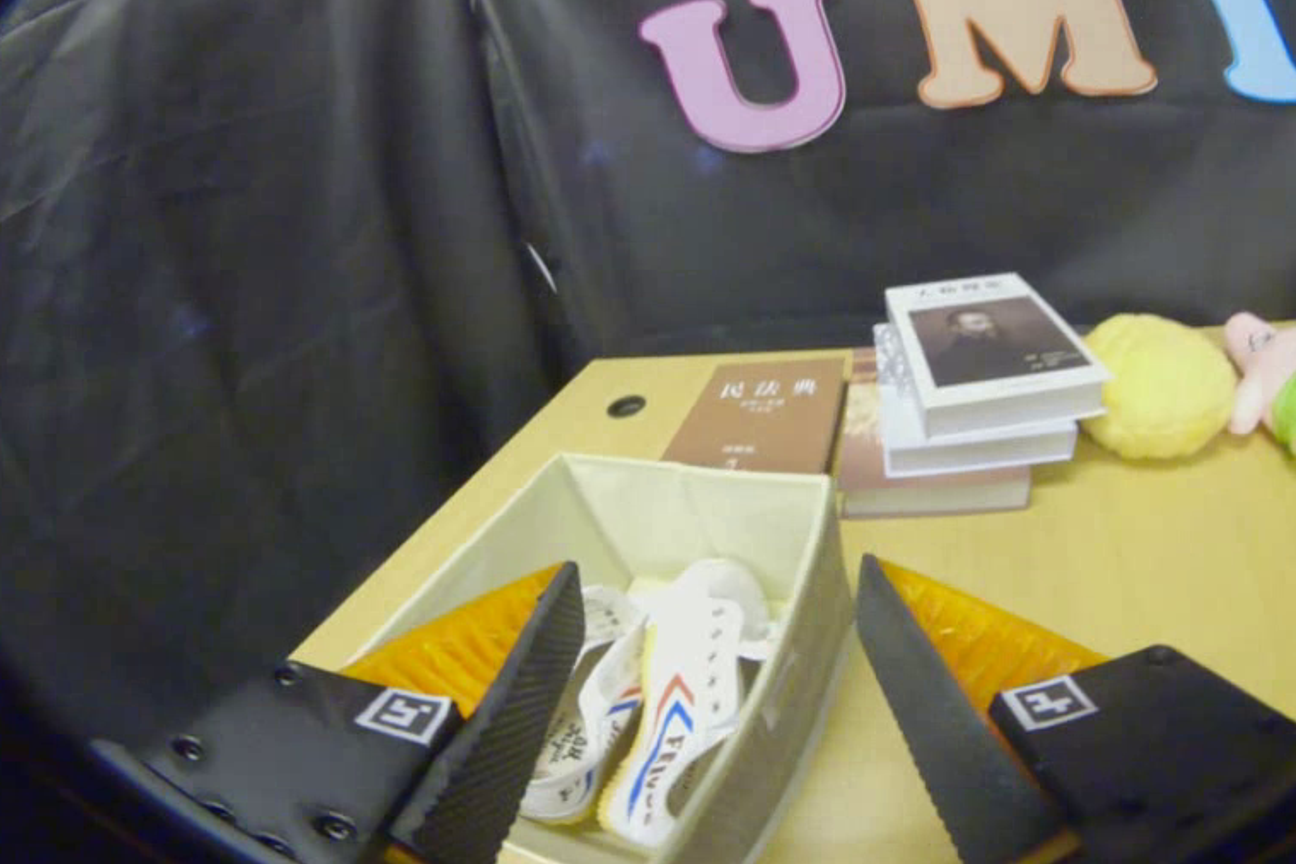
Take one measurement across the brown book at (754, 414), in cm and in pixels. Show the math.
Real size ~ 16.9 cm
Opposite edges: (688, 414), (839, 414)
Size in pixels = 839 - 688 = 151 px
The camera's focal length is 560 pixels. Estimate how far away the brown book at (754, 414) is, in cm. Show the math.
Depth = focal length * real size / size in pixels = 560 * 16.9 / 151 = 62.7 cm
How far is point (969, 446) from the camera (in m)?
0.421
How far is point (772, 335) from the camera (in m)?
1.016
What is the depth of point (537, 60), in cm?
87.8
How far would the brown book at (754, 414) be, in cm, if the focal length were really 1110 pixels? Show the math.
Depth = focal length * real size / size in pixels = 1110 * 16.9 / 151 = 124.2 cm
